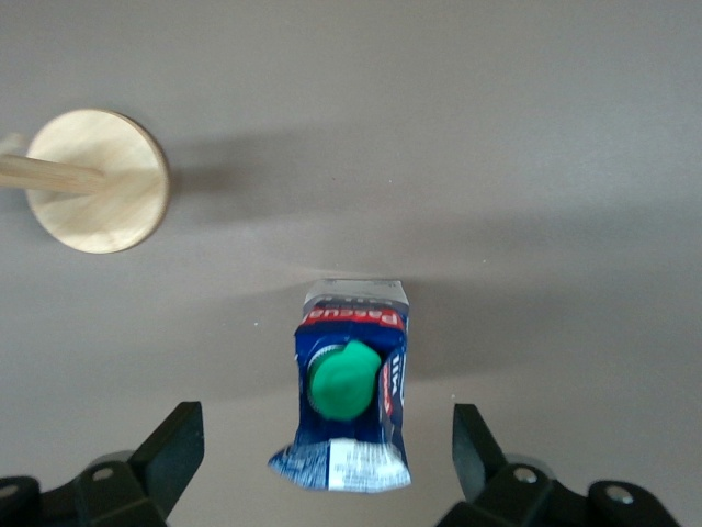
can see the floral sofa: NO
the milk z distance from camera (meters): 0.196
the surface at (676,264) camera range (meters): 0.375
